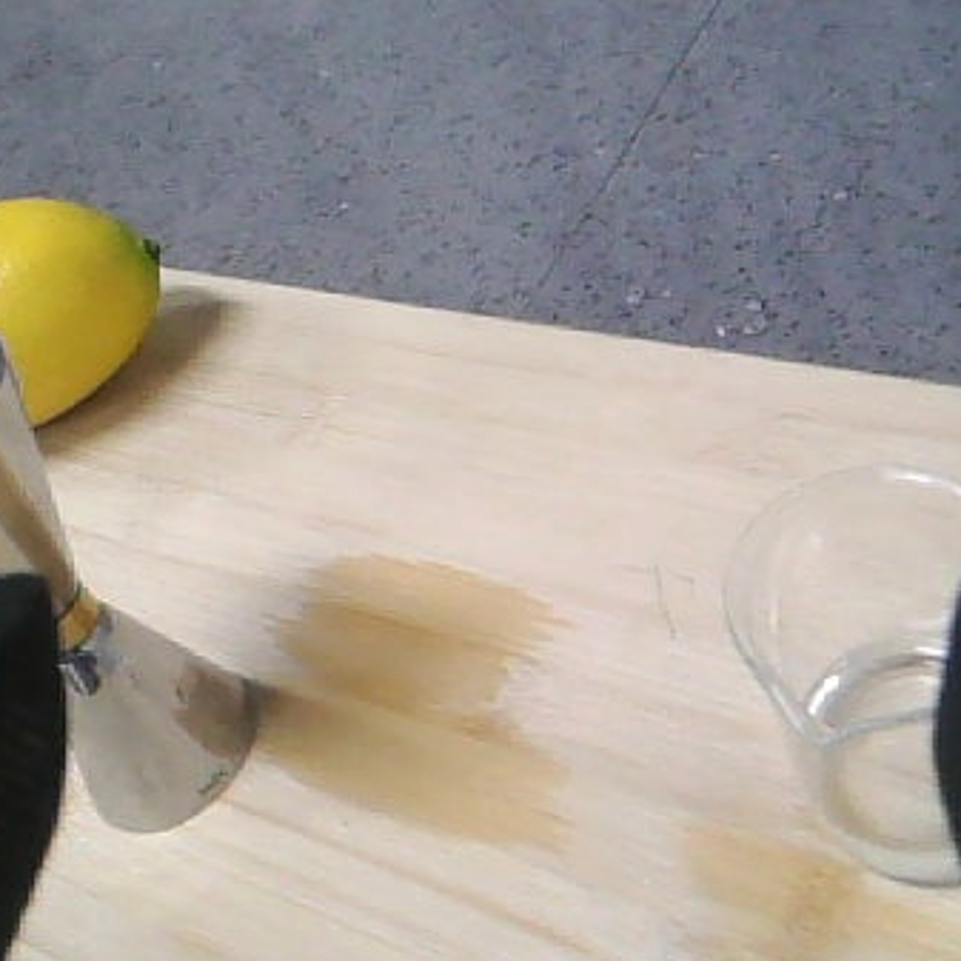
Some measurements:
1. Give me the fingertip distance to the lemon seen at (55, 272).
30.2 cm.
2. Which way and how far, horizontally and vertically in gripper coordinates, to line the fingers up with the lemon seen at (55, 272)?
12.5 cm left, then 6.2 cm down.
